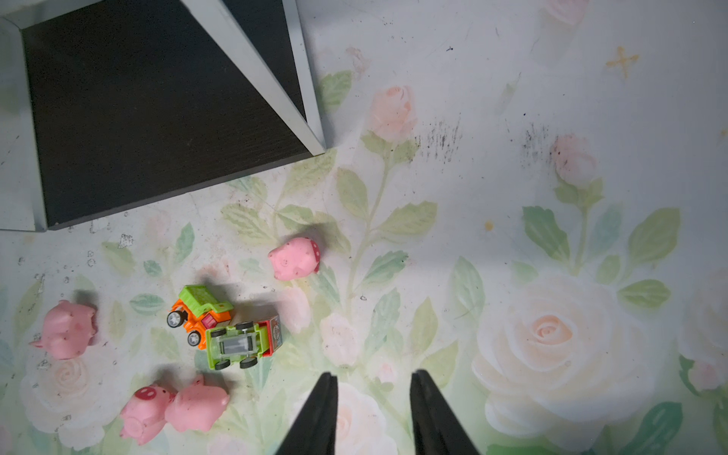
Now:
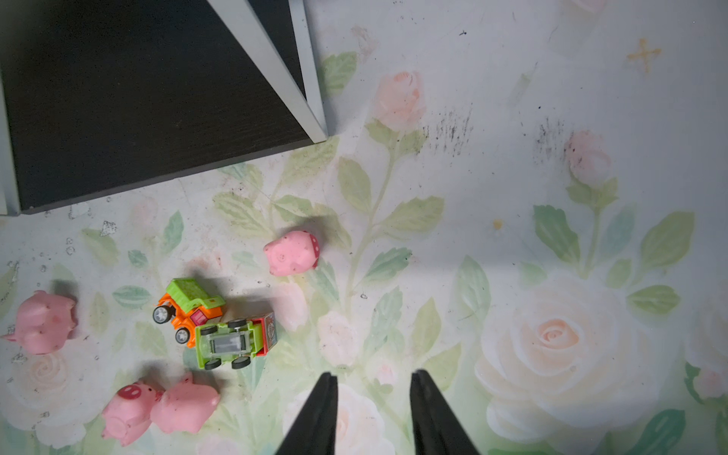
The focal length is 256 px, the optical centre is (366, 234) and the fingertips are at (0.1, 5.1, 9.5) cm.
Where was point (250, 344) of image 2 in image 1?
[256, 345]
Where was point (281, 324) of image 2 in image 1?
[285, 326]
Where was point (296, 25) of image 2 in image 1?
[295, 49]
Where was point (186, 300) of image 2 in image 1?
[197, 305]
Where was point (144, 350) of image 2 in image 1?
[158, 354]
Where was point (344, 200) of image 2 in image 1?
[342, 207]
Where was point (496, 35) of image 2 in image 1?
[480, 49]
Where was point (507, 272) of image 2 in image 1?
[500, 271]
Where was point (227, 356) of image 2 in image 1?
[235, 357]
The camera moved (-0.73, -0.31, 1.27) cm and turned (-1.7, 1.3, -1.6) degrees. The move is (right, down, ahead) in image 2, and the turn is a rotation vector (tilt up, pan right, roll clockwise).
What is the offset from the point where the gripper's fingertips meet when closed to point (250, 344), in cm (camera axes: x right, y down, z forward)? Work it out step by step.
Match in image 1: (256, 345)
Lens distortion: small
Without the rotation = (256, 345) rotated by (1.7, -1.3, 1.6) degrees = (247, 334)
Parallax in y = 334 - 344 = -10 px
Pixels from centre = 334 - 234 = 100 px
Depth = (focal length * move down - pixels from centre * move ahead) / parallax = (256 * (-0.31) - 100 * 1.27) / (-10) = (-79.36 - 127) / (-10) = -206.36 / (-10) = 20.6 cm
Right of the camera: about -9.4 cm
Down from the camera: about 8.3 cm
From the fingertips = (right, down, depth) - fingertips = (-9.4, 8.3, 20.6) - (0.1, 5.1, 9.5) = (-9.5, 3.2, 11.1) cm
Would closing now pinch that exact spot? no
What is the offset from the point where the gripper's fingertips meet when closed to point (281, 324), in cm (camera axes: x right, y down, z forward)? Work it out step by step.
Match in image 1: (285, 326)
Lens distortion: small
Without the rotation = (285, 326) rotated by (1.7, -1.3, 1.6) degrees = (277, 316)
Parallax in y = 316 - 324 = -8 px, too small to triangulate
Estimated depth: about 22.3 cm
Right of the camera: about -7.4 cm
Down from the camera: about 7.3 cm
From the fingertips = (right, down, depth) - fingertips = (-7.4, 7.3, 22.3) - (0.1, 5.1, 9.5) = (-7.5, 2.2, 12.8) cm
Would closing now pinch that exact spot? no
